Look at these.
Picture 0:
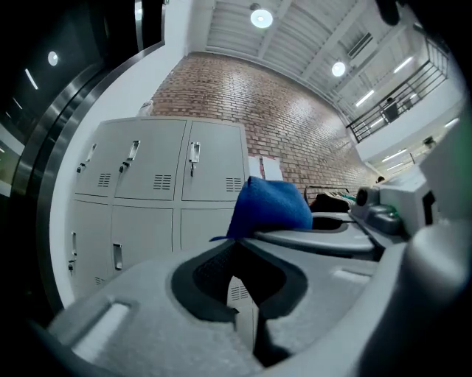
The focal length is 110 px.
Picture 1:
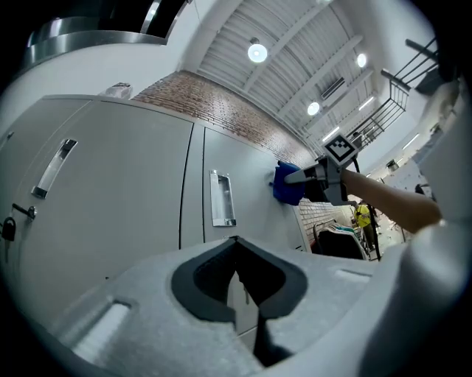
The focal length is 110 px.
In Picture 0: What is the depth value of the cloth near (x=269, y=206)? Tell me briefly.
10.0 cm, roughly.
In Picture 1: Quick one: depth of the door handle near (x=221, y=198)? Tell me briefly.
Estimated at 18.8 cm.
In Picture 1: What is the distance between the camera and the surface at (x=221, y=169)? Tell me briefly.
Maybe 22.4 cm.
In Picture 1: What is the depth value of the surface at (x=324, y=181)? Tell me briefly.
It's 22.9 cm away.
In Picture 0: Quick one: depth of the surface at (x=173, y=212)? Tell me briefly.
It's roughly 37.2 cm from the lens.
